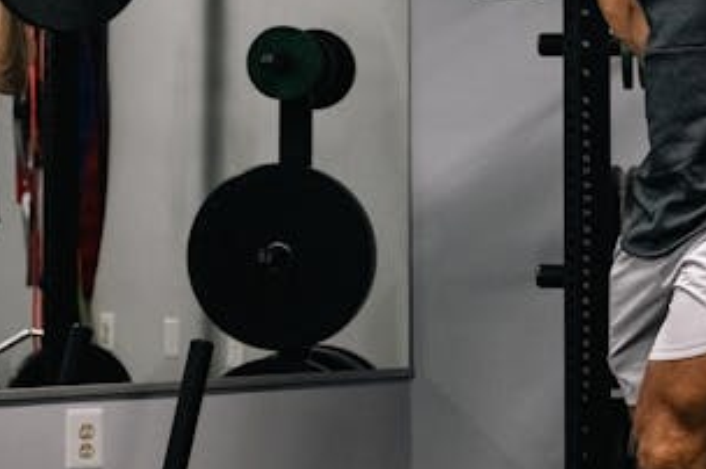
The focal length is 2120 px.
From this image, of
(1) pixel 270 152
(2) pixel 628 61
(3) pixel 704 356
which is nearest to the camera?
(3) pixel 704 356

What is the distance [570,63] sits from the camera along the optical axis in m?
3.43

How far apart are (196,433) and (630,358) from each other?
132 cm

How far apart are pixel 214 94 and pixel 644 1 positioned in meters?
1.81

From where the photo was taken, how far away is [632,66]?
4253mm

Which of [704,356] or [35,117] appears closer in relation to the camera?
[704,356]

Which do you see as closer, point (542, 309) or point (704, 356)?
point (704, 356)

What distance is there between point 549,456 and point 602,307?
3.76ft

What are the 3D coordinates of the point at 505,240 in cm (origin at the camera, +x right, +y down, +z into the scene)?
(33, 1, 455)

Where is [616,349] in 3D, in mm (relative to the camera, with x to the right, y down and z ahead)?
(400, 174, 3205)

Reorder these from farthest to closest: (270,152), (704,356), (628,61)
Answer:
(270,152) → (628,61) → (704,356)

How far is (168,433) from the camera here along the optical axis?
14.2 feet

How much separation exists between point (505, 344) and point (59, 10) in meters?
1.22

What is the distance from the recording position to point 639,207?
3.19m

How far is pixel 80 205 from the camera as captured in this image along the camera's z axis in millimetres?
4556

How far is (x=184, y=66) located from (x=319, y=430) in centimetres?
90

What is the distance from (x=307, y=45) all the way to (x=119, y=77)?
44 cm

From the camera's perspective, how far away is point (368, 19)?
15.3 ft

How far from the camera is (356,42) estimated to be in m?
4.69

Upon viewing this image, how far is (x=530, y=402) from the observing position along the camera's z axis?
4.52 meters

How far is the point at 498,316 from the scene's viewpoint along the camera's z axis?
456 cm

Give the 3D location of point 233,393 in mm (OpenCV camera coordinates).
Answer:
(-248, 331, 4445)

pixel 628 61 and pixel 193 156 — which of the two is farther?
pixel 193 156
